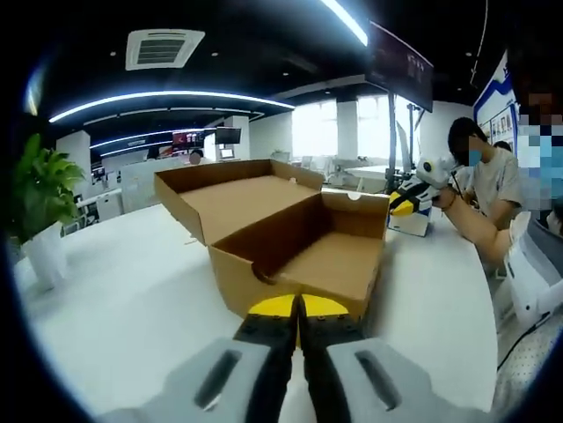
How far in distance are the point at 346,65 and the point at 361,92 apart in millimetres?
1160

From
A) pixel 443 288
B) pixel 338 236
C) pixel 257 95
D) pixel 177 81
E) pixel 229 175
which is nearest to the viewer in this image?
pixel 443 288

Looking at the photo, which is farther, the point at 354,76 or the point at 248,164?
the point at 354,76

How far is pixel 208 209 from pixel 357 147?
464.8 cm

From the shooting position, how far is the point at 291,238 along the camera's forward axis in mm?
296

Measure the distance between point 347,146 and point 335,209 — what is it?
178.13 inches

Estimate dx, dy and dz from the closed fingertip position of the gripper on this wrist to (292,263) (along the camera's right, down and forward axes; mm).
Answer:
(-1, 27, 158)

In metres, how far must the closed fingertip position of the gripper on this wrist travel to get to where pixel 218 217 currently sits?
0.130

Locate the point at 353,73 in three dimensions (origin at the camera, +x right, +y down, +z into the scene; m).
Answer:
(1.289, -3.113, 3.079)

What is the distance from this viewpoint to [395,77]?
1.952ft

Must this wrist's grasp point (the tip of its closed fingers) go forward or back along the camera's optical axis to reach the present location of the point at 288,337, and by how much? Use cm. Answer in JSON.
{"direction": "back", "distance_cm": 5.7}

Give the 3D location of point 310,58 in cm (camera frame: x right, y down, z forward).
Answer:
(29.2, -283.6, 248.4)

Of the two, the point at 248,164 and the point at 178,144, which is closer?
the point at 248,164

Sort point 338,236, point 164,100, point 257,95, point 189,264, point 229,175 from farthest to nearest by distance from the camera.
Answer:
point 257,95, point 164,100, point 338,236, point 229,175, point 189,264

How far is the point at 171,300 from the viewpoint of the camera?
7.73 inches

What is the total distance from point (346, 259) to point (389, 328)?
0.475 feet

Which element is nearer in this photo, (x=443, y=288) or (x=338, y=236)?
(x=443, y=288)

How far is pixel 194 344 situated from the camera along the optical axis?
0.138 meters

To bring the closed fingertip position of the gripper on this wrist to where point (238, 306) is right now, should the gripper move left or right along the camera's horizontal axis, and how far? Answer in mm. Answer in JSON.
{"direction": "left", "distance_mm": 55}

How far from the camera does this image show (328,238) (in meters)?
0.365

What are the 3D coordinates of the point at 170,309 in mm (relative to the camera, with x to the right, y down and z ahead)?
(-165, 125, 179)

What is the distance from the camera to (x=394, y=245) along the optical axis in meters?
0.340

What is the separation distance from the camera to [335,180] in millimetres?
4135

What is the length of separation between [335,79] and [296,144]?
2301mm

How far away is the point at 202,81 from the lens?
8.646 ft

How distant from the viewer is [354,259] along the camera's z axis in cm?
28.9

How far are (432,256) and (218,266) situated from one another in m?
0.361
